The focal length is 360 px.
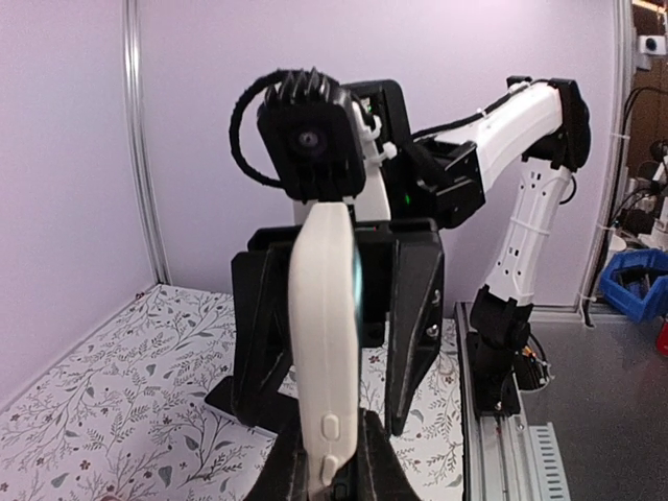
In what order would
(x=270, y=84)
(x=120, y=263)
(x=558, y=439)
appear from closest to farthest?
(x=270, y=84), (x=558, y=439), (x=120, y=263)

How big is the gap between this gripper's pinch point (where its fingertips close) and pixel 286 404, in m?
0.41

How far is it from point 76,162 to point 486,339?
2.690ft

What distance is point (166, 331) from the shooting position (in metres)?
0.64

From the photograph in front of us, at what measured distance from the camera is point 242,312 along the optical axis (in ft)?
0.49

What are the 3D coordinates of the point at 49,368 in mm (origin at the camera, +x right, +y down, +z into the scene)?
(-533, 234, 501)

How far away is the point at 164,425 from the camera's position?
0.43m

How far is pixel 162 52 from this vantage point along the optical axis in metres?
0.67

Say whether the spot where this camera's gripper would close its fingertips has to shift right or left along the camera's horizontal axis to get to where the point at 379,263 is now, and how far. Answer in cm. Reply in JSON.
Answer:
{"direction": "right", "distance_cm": 2.3}

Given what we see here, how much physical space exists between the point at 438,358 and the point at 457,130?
39.7 cm

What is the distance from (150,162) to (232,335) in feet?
1.55

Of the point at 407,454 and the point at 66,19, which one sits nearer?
the point at 407,454

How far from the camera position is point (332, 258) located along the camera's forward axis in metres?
0.07

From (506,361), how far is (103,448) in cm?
59.8

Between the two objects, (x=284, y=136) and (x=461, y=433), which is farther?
(x=461, y=433)

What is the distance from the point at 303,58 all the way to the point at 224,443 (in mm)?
653

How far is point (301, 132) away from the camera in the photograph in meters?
0.13

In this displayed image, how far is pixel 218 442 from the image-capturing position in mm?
408

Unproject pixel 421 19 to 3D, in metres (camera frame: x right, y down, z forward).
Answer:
(0.161, -0.402, 0.532)

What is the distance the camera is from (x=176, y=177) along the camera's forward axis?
2.537 feet

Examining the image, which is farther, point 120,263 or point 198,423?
point 120,263

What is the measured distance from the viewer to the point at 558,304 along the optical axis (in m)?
0.66

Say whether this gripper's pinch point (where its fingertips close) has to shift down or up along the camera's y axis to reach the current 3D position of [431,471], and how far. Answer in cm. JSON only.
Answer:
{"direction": "down", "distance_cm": 22.1}

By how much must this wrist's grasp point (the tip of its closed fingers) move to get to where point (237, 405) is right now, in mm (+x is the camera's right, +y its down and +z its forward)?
(-36, 9, 29)

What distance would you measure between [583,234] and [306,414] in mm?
740

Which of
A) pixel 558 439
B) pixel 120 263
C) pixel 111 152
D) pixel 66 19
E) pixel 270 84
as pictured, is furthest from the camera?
pixel 120 263

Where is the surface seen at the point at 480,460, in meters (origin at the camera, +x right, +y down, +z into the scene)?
(0.189, 0.271, 0.364)
